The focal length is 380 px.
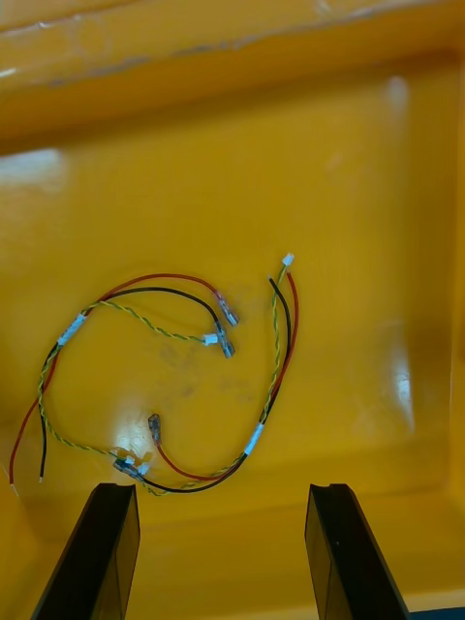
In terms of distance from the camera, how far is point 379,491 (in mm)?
267

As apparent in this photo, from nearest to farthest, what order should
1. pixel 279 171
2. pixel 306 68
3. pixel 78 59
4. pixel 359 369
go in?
pixel 78 59 < pixel 306 68 < pixel 279 171 < pixel 359 369

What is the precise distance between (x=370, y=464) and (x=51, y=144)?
27.2 centimetres

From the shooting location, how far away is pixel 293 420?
246 mm

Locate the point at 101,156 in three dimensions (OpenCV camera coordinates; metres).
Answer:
(-0.061, -0.076, 0.188)

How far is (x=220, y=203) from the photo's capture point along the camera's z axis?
19.6 cm

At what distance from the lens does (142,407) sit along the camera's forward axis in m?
0.241

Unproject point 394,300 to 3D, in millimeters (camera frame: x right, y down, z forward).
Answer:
(97, -5, 217)

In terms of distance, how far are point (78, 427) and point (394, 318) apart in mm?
207

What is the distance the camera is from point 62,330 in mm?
221

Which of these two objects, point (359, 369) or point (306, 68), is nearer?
point (306, 68)

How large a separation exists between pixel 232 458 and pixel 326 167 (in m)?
0.189

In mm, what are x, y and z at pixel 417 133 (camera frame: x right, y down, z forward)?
(95, -87, 186)

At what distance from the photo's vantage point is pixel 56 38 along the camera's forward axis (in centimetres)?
11.6

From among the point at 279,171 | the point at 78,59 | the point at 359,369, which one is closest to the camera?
the point at 78,59

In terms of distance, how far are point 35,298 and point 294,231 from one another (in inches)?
5.84

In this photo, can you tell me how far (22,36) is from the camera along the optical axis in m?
0.116

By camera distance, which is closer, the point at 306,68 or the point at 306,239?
the point at 306,68

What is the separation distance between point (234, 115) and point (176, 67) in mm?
59

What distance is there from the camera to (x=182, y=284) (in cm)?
21.1

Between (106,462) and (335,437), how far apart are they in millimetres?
154

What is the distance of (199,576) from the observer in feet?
0.804

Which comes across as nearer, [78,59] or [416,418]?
[78,59]
